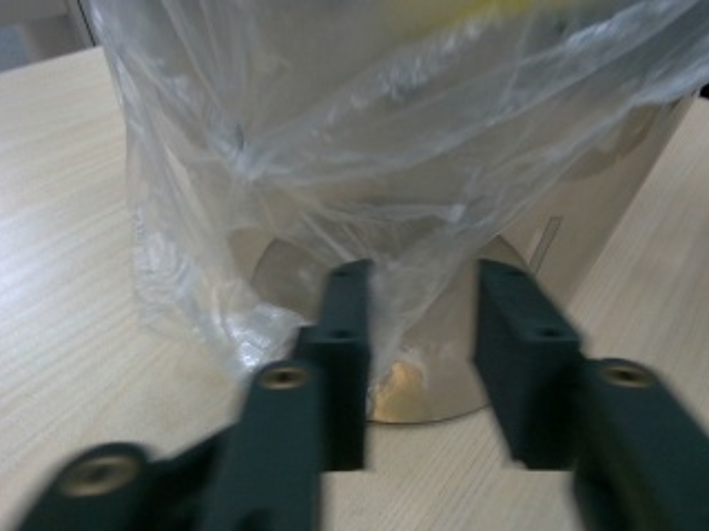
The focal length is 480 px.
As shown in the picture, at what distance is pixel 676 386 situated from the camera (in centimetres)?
19.6

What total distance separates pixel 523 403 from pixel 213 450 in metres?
0.049

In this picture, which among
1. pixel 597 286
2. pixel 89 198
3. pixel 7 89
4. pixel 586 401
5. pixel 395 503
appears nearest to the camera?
pixel 586 401

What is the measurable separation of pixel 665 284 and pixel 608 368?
0.208 metres

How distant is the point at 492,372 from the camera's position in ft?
0.296

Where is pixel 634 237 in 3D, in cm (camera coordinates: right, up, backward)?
(16.0, 1.6, -26.4)

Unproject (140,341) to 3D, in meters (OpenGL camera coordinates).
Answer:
(-0.091, -0.033, -0.211)

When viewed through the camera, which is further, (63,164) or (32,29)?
(32,29)

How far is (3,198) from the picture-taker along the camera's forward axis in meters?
0.280

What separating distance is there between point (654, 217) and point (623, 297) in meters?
0.079

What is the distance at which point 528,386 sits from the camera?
0.076 metres

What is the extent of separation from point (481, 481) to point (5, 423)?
0.176 metres

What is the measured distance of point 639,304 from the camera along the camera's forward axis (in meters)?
0.229

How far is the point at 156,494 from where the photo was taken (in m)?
0.062

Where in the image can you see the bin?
(581, 233)

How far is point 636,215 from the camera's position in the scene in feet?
0.917

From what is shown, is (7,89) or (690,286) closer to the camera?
(690,286)

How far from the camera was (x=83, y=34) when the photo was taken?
4.791 feet
